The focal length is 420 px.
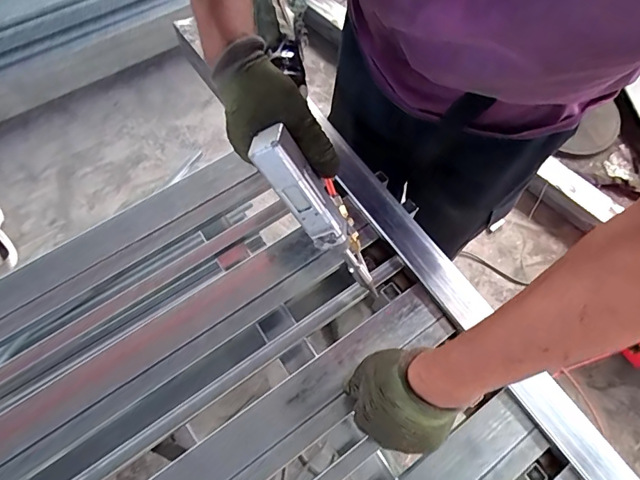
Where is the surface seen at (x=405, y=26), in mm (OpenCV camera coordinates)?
(80, -200, 392)

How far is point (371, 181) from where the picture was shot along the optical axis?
0.595 meters

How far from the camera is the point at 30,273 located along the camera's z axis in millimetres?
553

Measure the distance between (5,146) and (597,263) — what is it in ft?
5.841

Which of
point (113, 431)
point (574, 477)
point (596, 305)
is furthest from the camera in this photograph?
point (113, 431)

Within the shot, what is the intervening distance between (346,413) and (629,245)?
0.356 metres

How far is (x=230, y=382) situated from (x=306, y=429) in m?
0.108

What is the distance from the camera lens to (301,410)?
50.2cm

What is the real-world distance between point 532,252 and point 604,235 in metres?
1.272

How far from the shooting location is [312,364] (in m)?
0.524

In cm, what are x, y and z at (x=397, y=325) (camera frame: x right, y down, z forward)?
(10.1, 11.2, 54.3)

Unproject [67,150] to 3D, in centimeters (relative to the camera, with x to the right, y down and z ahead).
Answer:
(-89.2, -31.6, 150.5)

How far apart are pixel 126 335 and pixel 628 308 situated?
0.523 metres

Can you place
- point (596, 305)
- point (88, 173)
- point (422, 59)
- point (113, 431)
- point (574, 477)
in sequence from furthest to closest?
point (88, 173)
point (113, 431)
point (574, 477)
point (422, 59)
point (596, 305)

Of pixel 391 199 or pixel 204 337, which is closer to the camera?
pixel 204 337

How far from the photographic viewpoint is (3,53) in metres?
1.331

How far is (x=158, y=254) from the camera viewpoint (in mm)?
566

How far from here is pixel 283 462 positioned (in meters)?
0.482

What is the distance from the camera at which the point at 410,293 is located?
557mm

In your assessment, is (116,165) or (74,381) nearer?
(74,381)

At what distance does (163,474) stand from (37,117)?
1.489 metres

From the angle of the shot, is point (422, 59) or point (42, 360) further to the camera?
point (42, 360)

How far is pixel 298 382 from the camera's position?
20.22 inches
